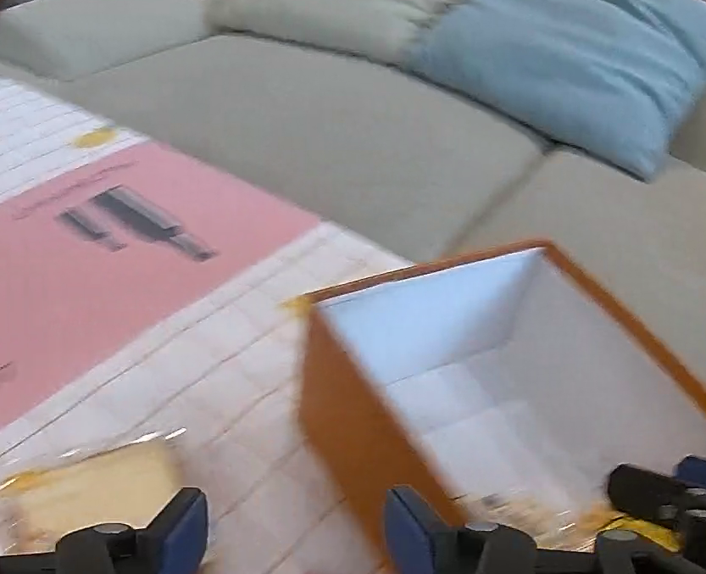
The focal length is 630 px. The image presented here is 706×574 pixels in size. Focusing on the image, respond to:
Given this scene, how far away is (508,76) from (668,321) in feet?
1.529

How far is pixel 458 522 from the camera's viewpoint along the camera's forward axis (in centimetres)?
27.0

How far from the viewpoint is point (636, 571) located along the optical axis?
0.085 meters

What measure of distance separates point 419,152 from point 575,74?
283 mm

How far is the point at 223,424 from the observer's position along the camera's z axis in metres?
0.437

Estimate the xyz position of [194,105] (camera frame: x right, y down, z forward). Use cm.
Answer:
(-22.1, -26.3, 86.2)

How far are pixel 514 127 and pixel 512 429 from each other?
570mm

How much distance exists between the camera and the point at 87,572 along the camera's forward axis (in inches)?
3.04

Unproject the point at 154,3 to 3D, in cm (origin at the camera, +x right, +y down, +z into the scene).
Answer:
(-37.8, -57.2, 112.9)

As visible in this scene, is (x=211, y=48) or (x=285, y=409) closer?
(x=285, y=409)

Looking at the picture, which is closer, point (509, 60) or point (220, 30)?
point (509, 60)

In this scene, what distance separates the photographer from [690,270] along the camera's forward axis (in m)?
0.674

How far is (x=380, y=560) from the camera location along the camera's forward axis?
368 mm

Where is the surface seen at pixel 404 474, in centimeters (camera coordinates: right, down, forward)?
(2.7, 9.5, 31.5)

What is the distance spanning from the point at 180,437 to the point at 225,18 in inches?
38.23

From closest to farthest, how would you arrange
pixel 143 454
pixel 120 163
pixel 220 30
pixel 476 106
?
pixel 143 454
pixel 120 163
pixel 476 106
pixel 220 30

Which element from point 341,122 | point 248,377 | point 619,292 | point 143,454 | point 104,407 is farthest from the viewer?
point 341,122

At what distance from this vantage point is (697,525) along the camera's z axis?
0.569 feet

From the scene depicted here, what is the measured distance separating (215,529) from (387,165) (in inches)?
20.31

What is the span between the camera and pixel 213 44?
1.079m

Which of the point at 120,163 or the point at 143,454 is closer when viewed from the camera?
the point at 143,454

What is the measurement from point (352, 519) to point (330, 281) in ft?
0.809

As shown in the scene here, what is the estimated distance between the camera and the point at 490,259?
0.455 metres
